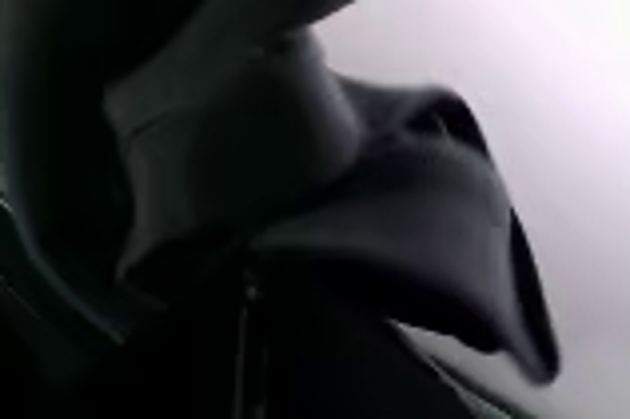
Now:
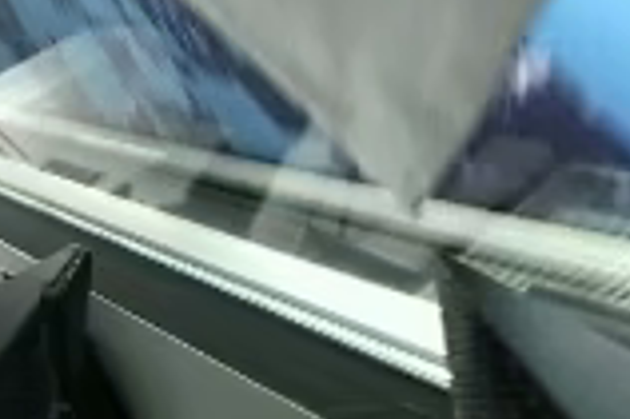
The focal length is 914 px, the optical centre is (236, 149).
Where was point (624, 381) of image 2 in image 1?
on the gripper
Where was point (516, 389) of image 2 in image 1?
on the gripper
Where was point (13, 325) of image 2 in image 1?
on the gripper
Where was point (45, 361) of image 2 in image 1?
on the gripper
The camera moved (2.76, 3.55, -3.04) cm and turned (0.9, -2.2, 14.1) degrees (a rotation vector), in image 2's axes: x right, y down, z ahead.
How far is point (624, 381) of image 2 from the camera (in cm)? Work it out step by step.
In image 1: it moves with the camera, so can't triangulate
Estimated depth ≈ 11.2 cm
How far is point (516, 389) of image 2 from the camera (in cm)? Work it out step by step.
In image 1: it moves with the camera, so can't triangulate
Estimated depth ≈ 12.9 cm
